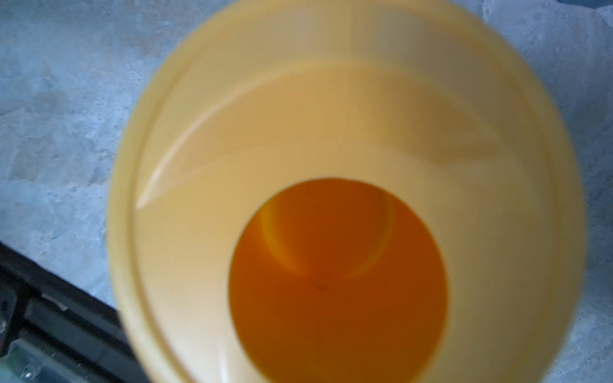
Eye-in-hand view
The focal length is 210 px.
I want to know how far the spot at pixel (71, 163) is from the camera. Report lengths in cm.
Somewhere near 18.2 cm.

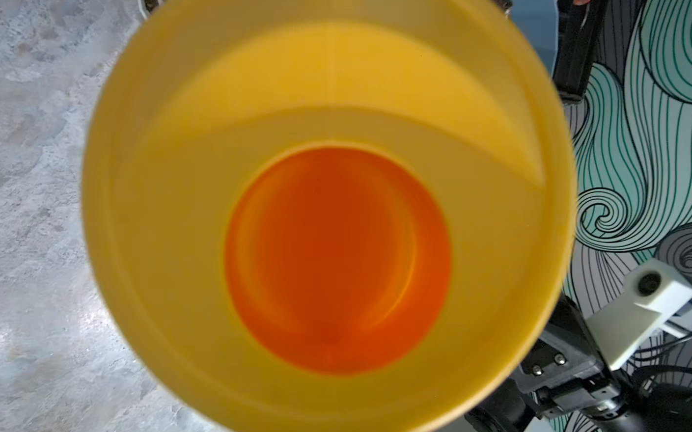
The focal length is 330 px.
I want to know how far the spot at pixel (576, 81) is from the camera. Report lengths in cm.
Somewhere near 60.1 cm.

